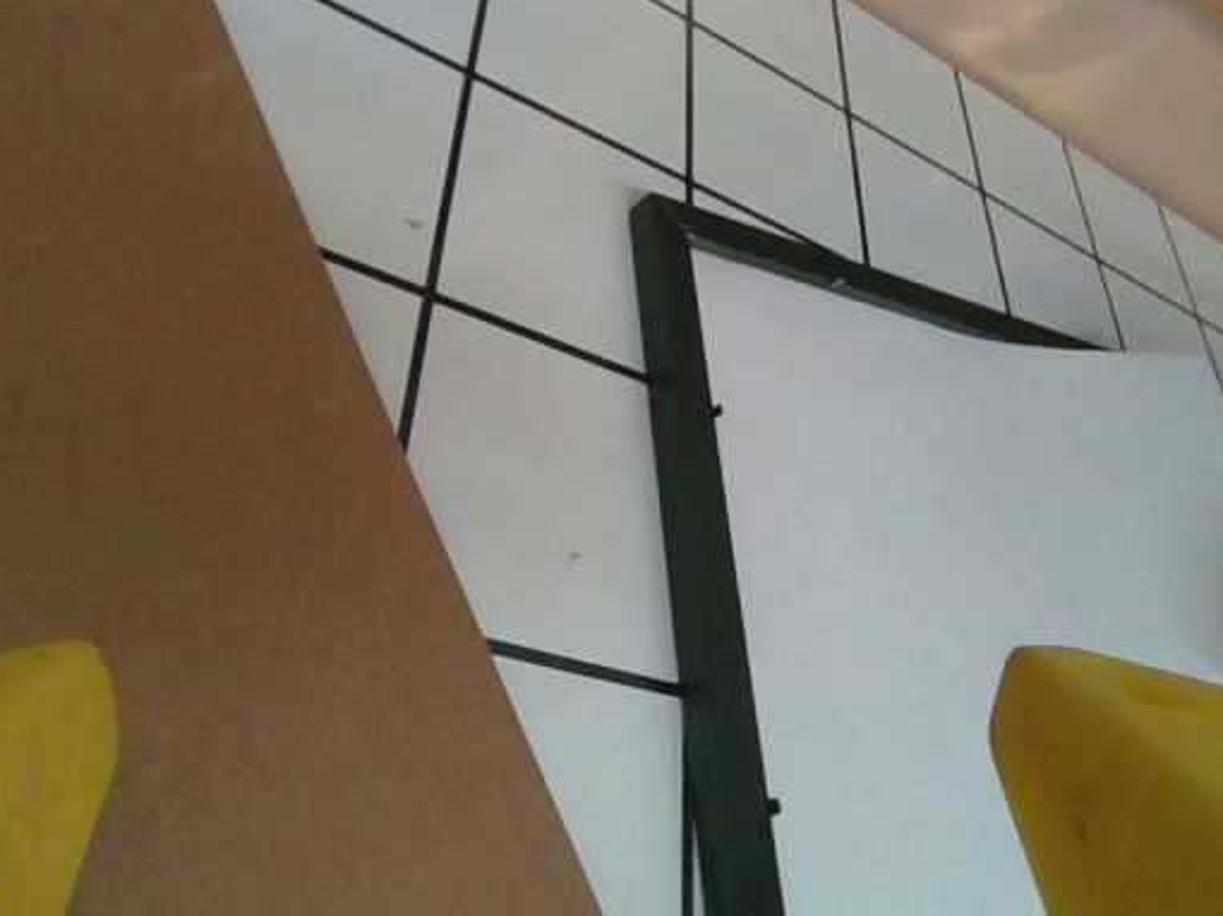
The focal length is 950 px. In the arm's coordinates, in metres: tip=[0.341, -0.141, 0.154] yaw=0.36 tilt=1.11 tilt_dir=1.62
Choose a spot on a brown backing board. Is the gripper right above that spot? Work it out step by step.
Brown backing board: at (65, 365)
Spot straight below the gripper: (191, 816)
Offset right in the image: about -0.049 m
Offset up in the image: about 0.094 m
Image right, in the arm's axes = (cos(yaw), sin(yaw)) = (cos(0.36), sin(0.36)) = (0.936, 0.352)
Image up, in the arm's axes = (-sin(yaw), cos(yaw)) = (-0.352, 0.936)
Move = offset right * image right + offset up * image up = -0.049 * (0.936, 0.352) + 0.094 * (-0.352, 0.936) = (-0.079, 0.071) m
Target = tip + move = (0.341, -0.141) + (-0.079, 0.071) = (0.262, -0.070) m
Length of the move = sqrt((-0.079)^2 + 0.071^2) = 0.106 m
Lined up (within 0.02 m)? 0.106 >= 0.02, so no
